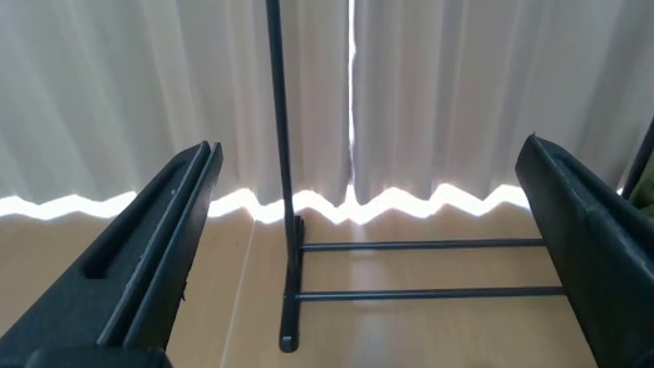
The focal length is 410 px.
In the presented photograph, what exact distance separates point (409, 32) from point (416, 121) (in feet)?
0.756

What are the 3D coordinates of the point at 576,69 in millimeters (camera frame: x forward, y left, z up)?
(996, -622, 285)

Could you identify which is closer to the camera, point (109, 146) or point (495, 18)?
point (495, 18)

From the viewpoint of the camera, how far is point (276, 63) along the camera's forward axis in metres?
0.742

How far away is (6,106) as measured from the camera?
1097 millimetres

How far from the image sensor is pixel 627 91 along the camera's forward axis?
1.026 m

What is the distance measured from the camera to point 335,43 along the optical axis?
96.6 centimetres

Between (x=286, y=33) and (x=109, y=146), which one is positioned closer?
(x=286, y=33)

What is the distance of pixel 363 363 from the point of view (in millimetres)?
860

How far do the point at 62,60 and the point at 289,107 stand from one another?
1.883 ft

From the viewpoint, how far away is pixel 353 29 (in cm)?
95.3

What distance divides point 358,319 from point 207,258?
458 millimetres

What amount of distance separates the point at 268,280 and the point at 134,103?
0.582 m

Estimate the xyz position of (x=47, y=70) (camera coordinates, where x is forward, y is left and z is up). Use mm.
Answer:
(1038, 708, 286)

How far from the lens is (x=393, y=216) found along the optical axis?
1.207 m

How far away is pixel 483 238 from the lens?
3.725 feet

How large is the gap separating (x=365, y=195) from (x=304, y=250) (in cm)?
24.1

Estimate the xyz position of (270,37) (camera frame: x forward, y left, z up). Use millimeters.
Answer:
(716, 100, 259)

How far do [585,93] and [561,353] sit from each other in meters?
0.638

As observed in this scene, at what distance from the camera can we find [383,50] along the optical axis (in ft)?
3.202

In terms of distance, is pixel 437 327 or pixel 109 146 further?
pixel 109 146
